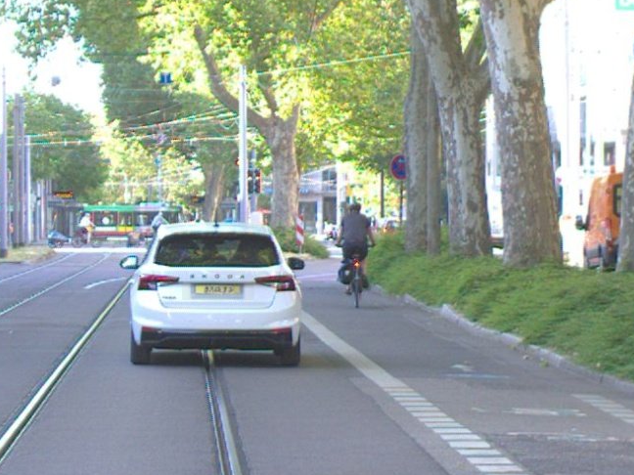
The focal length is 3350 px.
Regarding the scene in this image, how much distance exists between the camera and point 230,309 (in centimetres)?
3247

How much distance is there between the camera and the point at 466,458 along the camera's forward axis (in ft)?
67.5

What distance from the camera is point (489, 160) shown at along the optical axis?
197 ft

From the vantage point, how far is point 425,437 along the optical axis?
22.5 metres

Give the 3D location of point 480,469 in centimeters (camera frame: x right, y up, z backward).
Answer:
(96, -136, -1975)

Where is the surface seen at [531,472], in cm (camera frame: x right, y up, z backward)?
(125, -136, -1950)

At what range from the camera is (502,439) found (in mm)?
22032

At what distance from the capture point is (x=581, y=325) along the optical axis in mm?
37831

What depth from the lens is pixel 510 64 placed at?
6075cm

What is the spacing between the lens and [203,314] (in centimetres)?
3249

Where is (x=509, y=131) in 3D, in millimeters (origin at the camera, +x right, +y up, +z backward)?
(3448, 1894, -60426)

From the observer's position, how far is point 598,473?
19.6 m
